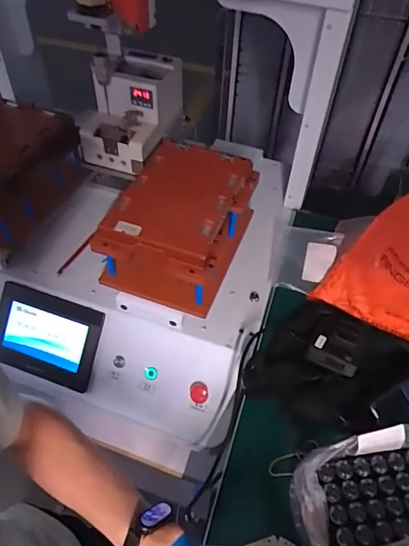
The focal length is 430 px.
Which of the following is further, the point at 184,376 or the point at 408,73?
the point at 408,73

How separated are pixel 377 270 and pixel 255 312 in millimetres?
207

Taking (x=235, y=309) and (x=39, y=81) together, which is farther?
(x=39, y=81)

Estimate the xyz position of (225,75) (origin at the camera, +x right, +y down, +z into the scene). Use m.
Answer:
(0.127, -1.204, 2.631)

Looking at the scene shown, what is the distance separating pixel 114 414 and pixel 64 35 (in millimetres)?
683

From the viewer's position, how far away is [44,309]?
2.444 feet

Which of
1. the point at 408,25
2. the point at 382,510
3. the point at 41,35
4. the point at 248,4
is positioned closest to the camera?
the point at 382,510

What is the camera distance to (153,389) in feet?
2.354

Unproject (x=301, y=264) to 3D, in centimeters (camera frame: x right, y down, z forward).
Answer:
(17.3, -1.5, 76.6)

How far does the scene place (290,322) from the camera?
0.698 metres

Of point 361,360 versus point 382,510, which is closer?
point 382,510

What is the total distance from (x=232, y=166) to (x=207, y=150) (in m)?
0.063

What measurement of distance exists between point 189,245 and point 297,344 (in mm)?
224

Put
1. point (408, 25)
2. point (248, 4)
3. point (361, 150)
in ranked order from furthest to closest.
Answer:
point (361, 150) > point (408, 25) > point (248, 4)

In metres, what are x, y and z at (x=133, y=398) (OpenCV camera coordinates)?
(-0.120, 0.209, 0.725)

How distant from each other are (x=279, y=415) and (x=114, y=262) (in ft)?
1.081

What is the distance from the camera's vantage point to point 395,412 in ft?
1.891

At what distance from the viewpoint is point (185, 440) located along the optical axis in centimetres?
72.0

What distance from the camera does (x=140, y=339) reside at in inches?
28.46

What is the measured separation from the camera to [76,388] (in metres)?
0.738

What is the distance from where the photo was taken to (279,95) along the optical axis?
4.581 feet

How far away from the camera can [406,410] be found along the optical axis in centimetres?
57.5

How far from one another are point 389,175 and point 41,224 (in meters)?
1.266
